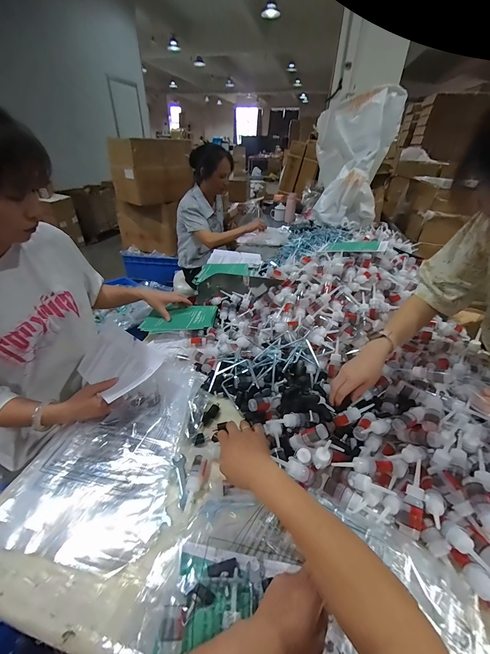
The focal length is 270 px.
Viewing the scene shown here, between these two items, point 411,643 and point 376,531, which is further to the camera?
point 376,531

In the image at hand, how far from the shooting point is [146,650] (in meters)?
0.34

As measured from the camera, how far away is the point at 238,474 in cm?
45.0

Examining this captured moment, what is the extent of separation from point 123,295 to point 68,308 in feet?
0.64

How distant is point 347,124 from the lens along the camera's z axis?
1389 mm

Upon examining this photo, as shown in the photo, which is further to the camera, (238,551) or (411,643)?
(238,551)

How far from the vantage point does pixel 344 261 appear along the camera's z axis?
82.8 cm

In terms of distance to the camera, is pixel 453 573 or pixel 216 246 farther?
pixel 216 246

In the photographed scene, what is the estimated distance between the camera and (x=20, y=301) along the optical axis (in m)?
0.61

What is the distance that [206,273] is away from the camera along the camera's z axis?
3.486 ft

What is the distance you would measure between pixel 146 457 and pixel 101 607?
0.20 metres

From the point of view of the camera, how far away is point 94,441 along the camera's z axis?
21.55 inches

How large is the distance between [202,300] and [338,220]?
3.154ft

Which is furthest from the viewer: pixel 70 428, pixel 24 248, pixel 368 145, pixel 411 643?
pixel 368 145

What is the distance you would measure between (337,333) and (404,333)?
5.80 inches

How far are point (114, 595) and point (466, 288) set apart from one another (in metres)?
0.81

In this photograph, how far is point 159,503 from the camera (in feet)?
1.52

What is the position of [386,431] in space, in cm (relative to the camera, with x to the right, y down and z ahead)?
(27.2, 20.0, 52.4)

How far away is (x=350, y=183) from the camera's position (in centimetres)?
139.5

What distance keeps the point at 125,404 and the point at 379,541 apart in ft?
1.68

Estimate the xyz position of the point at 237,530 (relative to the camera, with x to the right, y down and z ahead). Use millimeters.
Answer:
(-12, 318, 429)

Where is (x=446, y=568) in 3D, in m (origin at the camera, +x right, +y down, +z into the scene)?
(0.286, 0.343, 0.390)

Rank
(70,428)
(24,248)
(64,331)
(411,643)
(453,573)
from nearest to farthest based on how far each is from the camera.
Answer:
(411,643), (453,573), (70,428), (24,248), (64,331)
